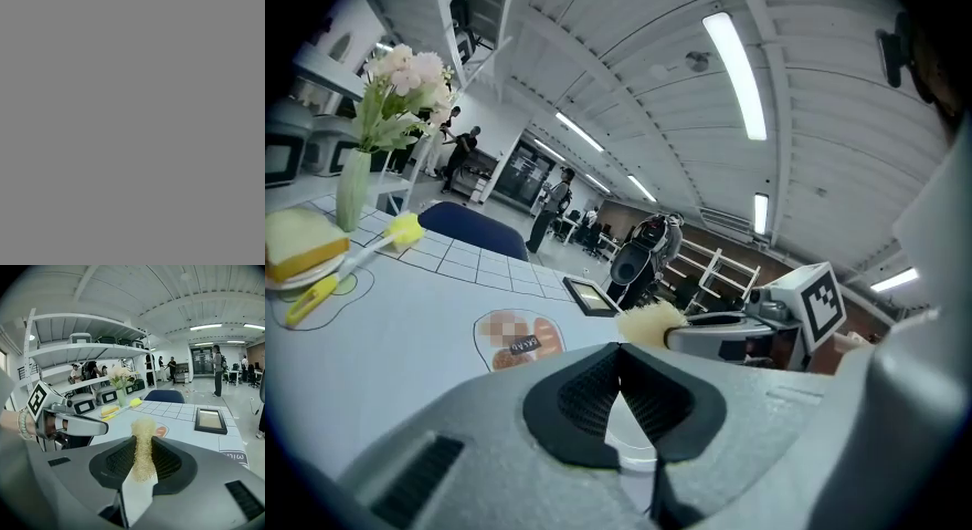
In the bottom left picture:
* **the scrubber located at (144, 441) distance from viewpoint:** 0.097 metres
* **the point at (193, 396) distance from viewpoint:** 2.145 metres
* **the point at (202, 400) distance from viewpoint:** 1.803 metres
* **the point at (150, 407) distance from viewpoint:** 0.468 metres
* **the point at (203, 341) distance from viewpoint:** 2.915 metres
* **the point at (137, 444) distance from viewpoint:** 0.100 metres
